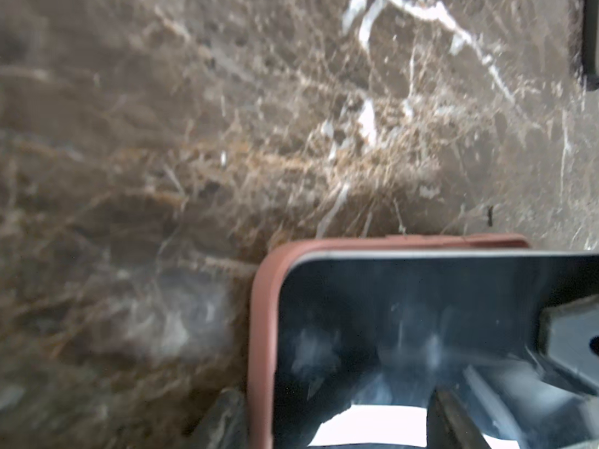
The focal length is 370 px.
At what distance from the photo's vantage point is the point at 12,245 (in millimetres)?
72

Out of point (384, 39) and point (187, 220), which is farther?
point (384, 39)

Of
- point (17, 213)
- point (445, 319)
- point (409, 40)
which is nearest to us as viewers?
point (17, 213)

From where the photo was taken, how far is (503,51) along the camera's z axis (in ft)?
0.63

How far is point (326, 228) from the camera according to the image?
12.0 centimetres

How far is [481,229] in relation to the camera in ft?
0.62

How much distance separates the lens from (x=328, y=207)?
11.9cm

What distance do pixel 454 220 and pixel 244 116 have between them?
116 mm

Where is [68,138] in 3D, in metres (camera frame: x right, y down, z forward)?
(-0.045, -0.016, 0.076)

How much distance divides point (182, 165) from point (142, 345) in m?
0.04

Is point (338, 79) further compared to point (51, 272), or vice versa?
point (338, 79)

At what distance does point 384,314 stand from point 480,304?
4.0cm

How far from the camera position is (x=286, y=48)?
4.13 inches

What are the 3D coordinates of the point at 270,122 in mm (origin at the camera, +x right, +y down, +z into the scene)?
(-8, -27, 104)

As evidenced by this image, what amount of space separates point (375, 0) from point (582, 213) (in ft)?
0.98

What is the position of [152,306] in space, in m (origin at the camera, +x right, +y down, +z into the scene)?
(-0.033, 0.017, 0.088)

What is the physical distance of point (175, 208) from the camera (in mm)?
90

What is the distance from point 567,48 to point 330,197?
10.72 inches

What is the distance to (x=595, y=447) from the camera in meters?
0.38

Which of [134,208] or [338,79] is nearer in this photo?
[134,208]

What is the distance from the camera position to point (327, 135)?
11.7cm

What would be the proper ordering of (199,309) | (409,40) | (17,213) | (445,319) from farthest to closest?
(409,40)
(445,319)
(199,309)
(17,213)
